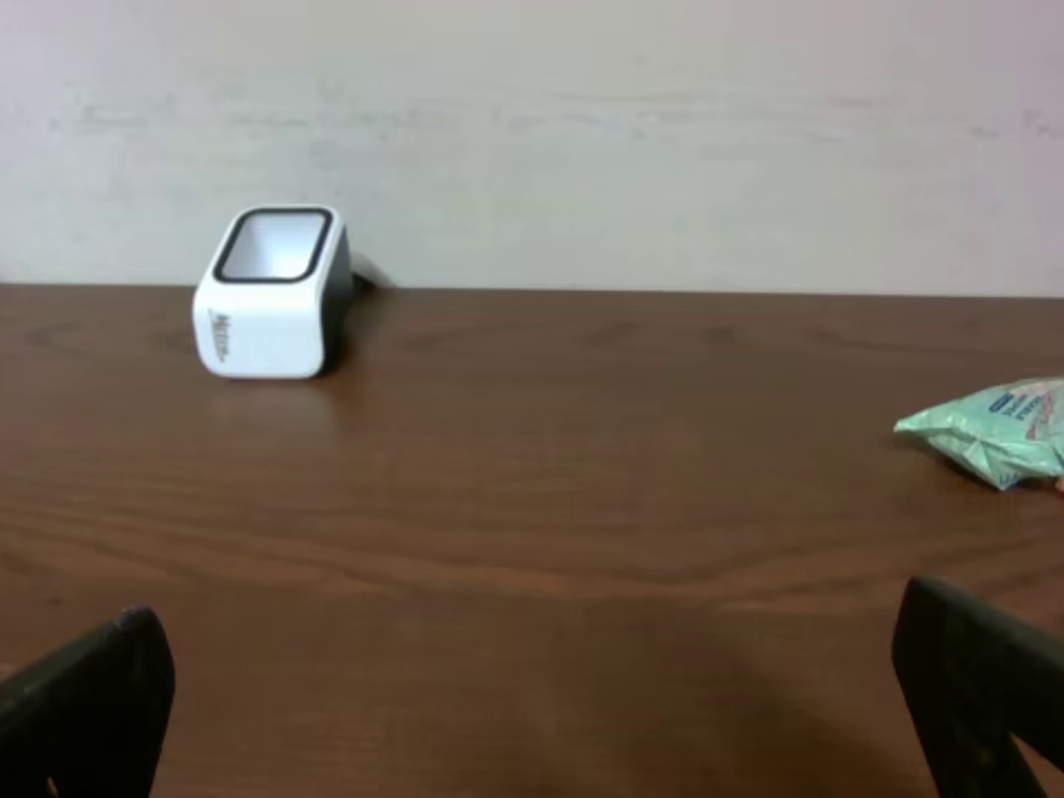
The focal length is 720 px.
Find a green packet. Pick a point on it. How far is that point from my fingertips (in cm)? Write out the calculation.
Where the fingertips would meet: at (513, 660), depth: about 9.5 cm
Green packet: at (1011, 431), depth: about 37.4 cm
Forward = object depth - fingertip depth = 37.4 - 9.5 = 27.9 cm
Right of the fingertips: about 26.1 cm
Down from the fingertips: about -1.6 cm
Straight-line distance = sqrt(forward^2 + right^2 + down^2) = sqrt(27.9^2 + 26.1^2 + (-1.6)^2) = 38.2 cm
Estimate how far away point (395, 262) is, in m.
0.611
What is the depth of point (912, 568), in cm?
33.4
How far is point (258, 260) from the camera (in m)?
0.507
